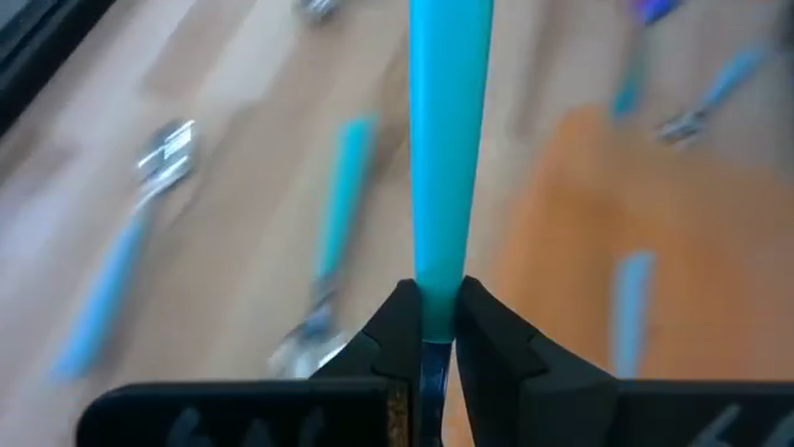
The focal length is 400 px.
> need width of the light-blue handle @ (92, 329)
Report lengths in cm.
~2.1 cm
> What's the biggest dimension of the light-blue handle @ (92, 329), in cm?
~10.7 cm
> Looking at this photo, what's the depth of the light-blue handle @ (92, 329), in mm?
~225 mm
